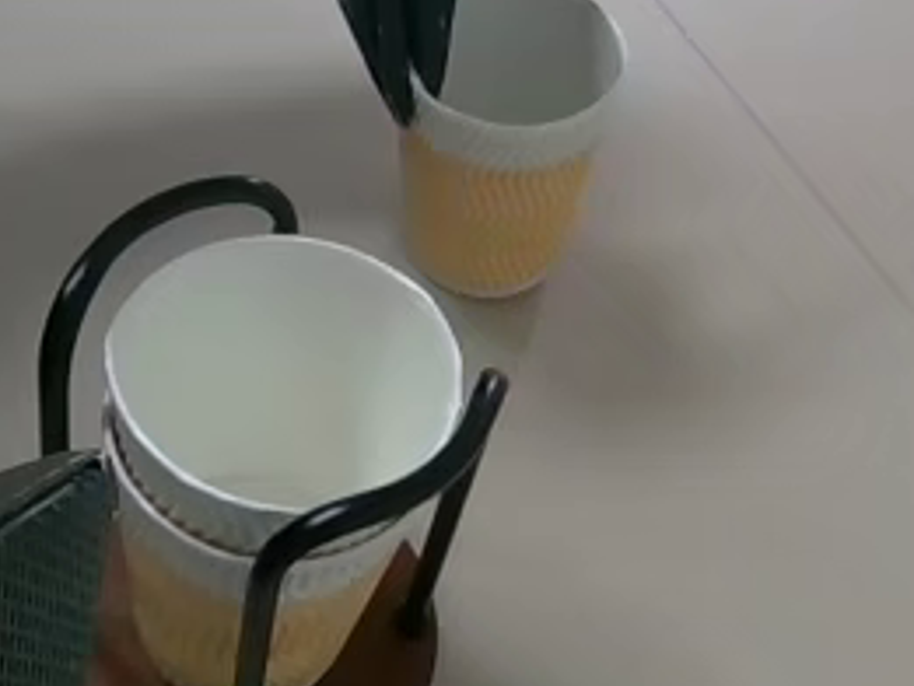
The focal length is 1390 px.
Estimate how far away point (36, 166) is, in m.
0.451
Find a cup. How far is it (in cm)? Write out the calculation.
Position in the image: (499, 152)
Edges: (419, 109), (589, 163)
Apparent span = √((589 − 419)² + (163 − 109)²) = 178 px
Real span ≈ 5.5 cm
Distance from the camera = focal length × real span ÷ apparent span = 1390 × 5.5 ÷ 178 = 42.9 cm
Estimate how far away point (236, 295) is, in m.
0.291
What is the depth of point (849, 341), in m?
0.485
